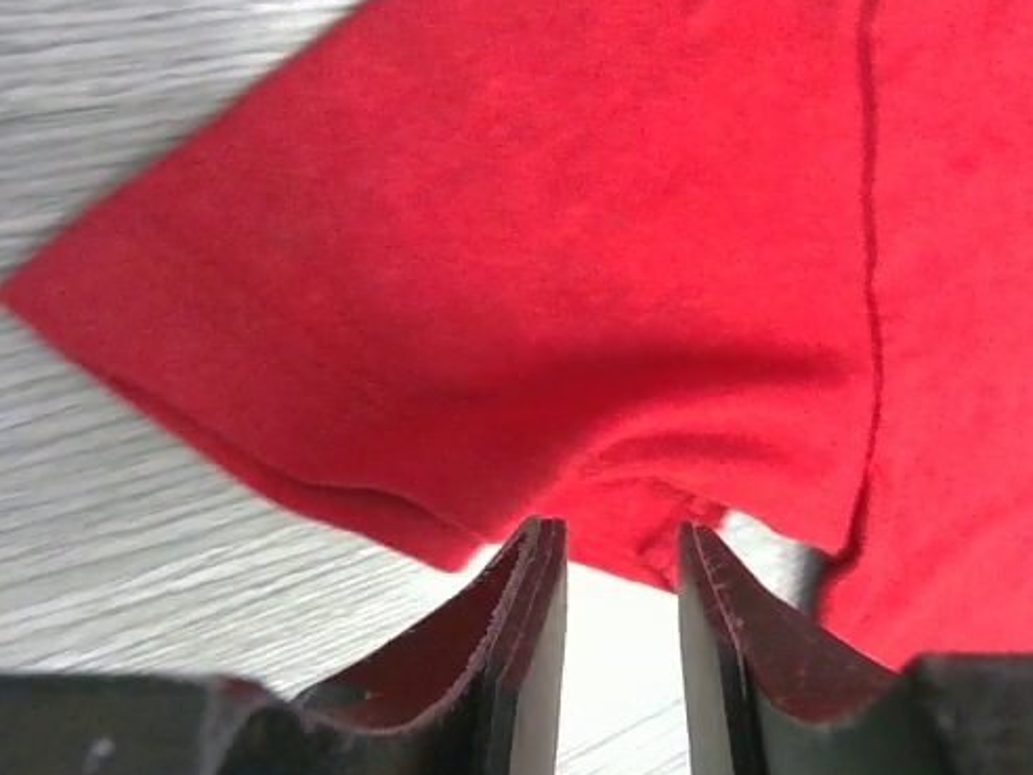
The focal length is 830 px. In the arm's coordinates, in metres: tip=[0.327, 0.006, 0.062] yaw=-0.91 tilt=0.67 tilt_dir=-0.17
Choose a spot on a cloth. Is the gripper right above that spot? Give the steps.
Cloth: at (880, 242)
Where the gripper would land: (547, 469)
Gap right in the image ≈ 0.104 m
Gap up in the image ≈ 0.033 m
Image right, in the arm's axes = (cos(yaw), sin(yaw)) = (cos(-0.91), sin(-0.91)) = (0.614, -0.790)
Image up, in the arm's axes = (-sin(yaw), cos(yaw)) = (0.790, 0.614)
Move = gap right × image right + gap up × image up = 0.104 × (0.614, -0.790) + 0.033 × (0.790, 0.614) = (0.090, -0.062) m
New position = tip + move = (0.327, 0.006) + (0.090, -0.062) = (0.417, -0.056) m
Length of the move = √(0.090² + (-0.062)²) = 0.109 m
Lined up (within 0.02 m)? 0.109 ≥ 0.02, so no
